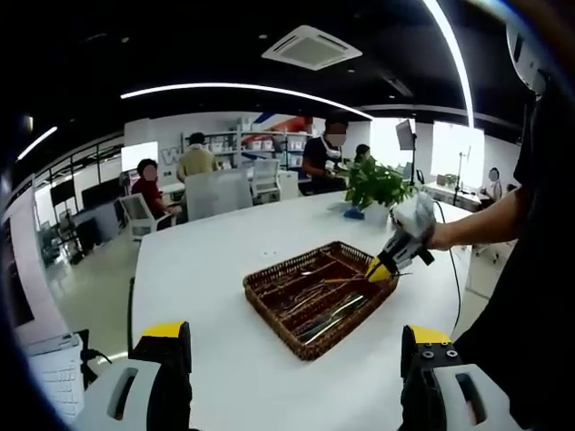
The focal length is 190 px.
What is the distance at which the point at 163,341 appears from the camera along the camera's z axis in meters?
0.067

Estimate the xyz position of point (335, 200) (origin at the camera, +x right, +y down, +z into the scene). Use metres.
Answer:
(0.323, -0.106, 1.262)

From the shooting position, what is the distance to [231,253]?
60.3cm

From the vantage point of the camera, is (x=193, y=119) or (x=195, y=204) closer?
(x=195, y=204)

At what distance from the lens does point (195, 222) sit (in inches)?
34.81

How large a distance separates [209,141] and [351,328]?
4775 millimetres

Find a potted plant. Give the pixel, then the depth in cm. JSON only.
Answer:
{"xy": [379, 184], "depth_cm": 80.0}

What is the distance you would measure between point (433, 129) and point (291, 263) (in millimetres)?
5363

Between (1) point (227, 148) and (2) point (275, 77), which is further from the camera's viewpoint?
(1) point (227, 148)

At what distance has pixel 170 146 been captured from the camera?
3.809 metres

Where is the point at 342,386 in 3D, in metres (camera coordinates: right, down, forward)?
(0.086, 0.278, 0.210)

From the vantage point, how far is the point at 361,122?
510.3 centimetres

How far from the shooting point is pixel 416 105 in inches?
136.55

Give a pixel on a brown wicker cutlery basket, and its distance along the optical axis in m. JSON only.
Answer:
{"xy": [270, 316], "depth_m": 0.334}

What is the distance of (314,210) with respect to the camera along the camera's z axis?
104.1cm

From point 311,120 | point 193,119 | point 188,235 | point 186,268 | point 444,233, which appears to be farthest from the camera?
point 311,120

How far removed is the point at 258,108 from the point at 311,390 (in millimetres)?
5270

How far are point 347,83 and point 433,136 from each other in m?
2.564

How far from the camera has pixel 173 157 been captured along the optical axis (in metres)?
3.923

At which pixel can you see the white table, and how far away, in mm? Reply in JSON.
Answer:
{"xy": [206, 270], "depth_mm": 507}
